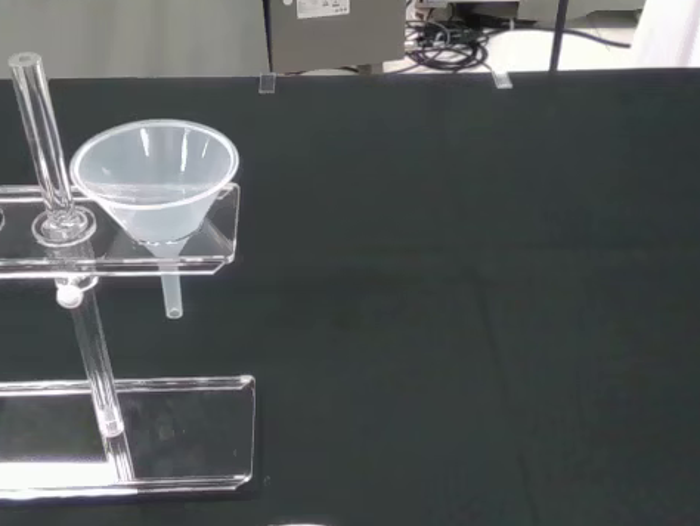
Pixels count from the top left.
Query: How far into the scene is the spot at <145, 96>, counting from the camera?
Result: About 100.7 cm.
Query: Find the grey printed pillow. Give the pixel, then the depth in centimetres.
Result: I can't answer that: there isn't a grey printed pillow in the photo.
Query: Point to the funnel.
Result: <157, 183>
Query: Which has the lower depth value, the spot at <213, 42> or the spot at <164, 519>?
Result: Pretty sure it's the spot at <164, 519>.
